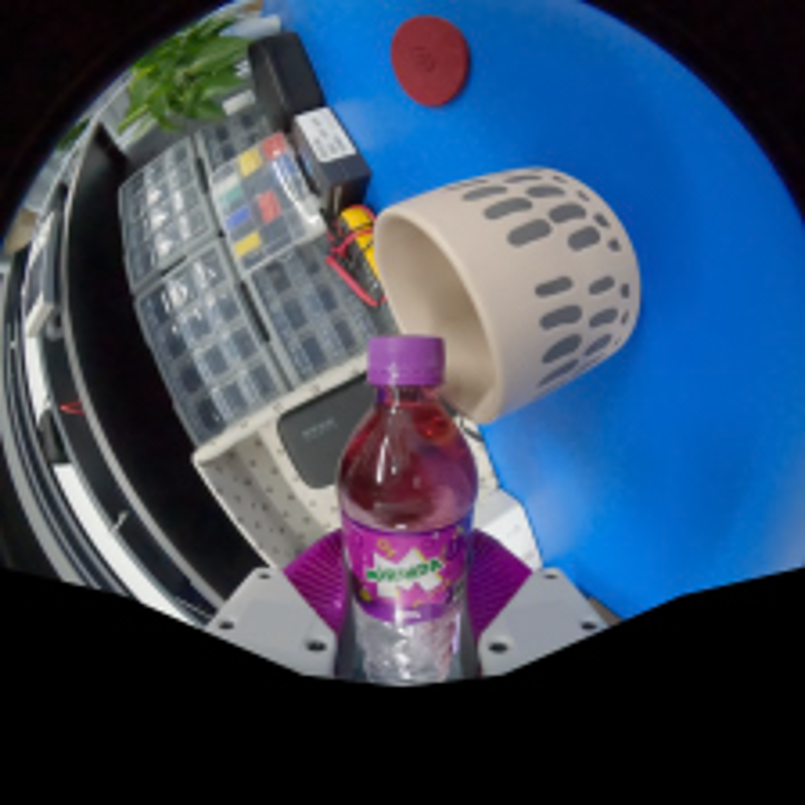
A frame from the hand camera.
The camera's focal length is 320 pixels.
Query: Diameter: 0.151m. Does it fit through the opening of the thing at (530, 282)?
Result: no
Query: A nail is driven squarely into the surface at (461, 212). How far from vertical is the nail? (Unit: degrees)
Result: about 87°
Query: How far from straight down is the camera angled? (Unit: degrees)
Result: about 82°
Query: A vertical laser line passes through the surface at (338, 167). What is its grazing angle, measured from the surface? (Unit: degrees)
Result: about 3°
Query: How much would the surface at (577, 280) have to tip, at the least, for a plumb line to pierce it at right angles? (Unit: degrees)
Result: about 87°
